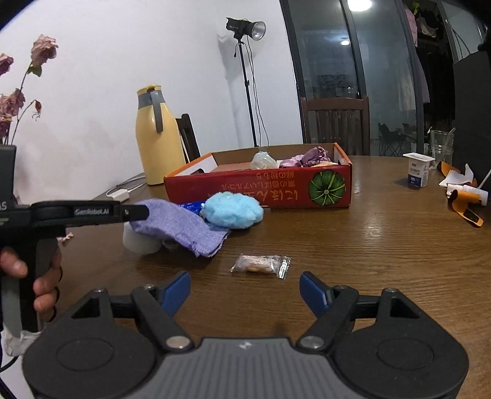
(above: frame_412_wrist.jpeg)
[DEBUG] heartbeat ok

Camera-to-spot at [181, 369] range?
45 millimetres

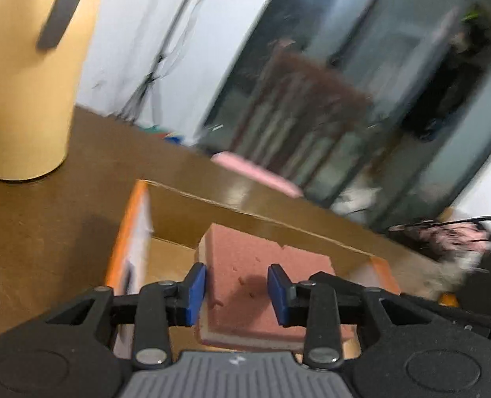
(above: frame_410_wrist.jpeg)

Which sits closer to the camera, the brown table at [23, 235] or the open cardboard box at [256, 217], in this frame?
the brown table

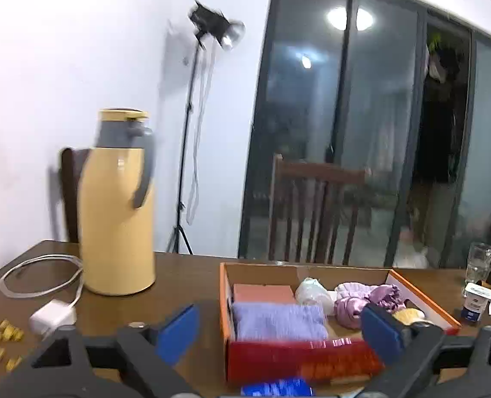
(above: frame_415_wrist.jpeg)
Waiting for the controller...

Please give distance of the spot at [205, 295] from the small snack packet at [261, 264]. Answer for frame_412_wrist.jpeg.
65 millimetres

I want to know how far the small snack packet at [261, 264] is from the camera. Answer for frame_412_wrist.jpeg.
230 millimetres

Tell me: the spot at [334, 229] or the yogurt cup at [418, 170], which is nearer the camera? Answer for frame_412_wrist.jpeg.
the spot at [334, 229]

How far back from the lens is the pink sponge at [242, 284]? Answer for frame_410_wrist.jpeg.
148 millimetres

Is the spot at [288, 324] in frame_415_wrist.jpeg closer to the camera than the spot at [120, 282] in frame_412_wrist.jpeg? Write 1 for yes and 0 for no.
0

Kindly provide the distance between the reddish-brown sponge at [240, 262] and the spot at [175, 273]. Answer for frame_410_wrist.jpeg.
158 millimetres

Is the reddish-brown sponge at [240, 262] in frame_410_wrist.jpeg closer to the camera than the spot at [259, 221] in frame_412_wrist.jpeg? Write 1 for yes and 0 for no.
1

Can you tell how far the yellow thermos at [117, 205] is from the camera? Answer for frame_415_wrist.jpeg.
483 millimetres

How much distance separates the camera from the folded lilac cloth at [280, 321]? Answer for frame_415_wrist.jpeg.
419 millimetres

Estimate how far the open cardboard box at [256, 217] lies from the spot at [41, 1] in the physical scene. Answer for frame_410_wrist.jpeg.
304 millimetres

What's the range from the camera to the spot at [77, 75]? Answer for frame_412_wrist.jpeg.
535 millimetres

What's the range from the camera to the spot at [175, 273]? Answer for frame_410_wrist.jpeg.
291 millimetres

